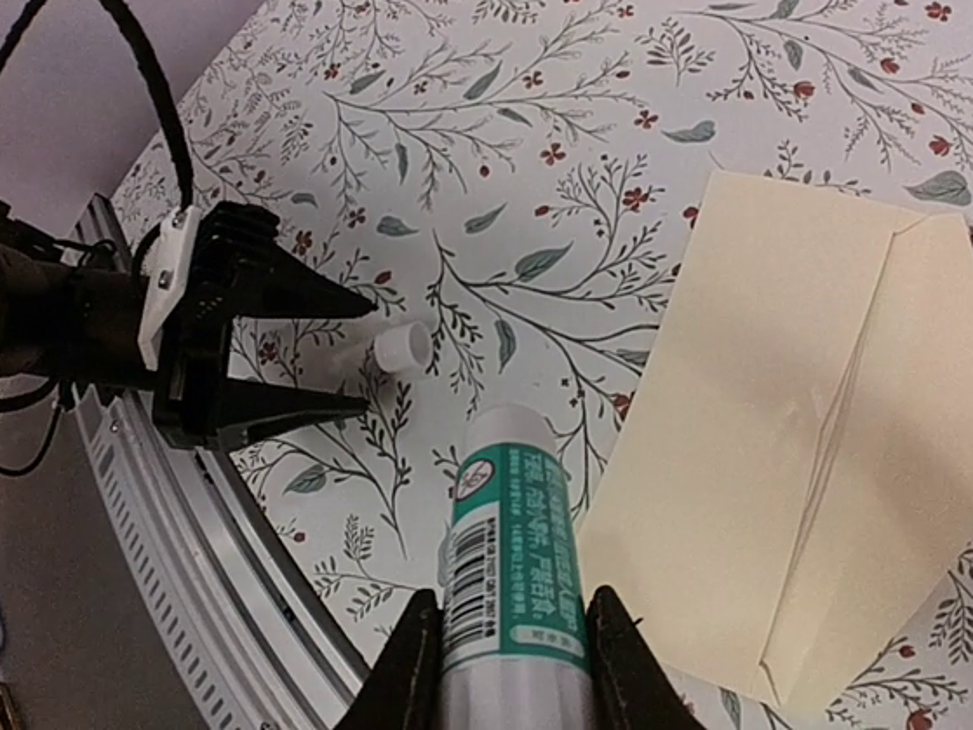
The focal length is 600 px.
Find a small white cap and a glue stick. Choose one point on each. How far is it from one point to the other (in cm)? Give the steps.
Small white cap: pixel (402, 347), depth ≈ 28.9 cm
Glue stick: pixel (514, 617), depth ≈ 7.4 cm
Gap across the image ≈ 5.7 cm
Depth gap = 28.9 − 7.4 = 21.5 cm
Straight-line distance = √(gap across the image² + depth gap²) = √(5.7² + 21.5²) = 22.2 cm
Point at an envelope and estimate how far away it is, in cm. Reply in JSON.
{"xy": [811, 455], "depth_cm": 21.3}
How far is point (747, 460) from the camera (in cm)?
22.3
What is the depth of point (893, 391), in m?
0.21
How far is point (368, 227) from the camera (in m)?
0.36
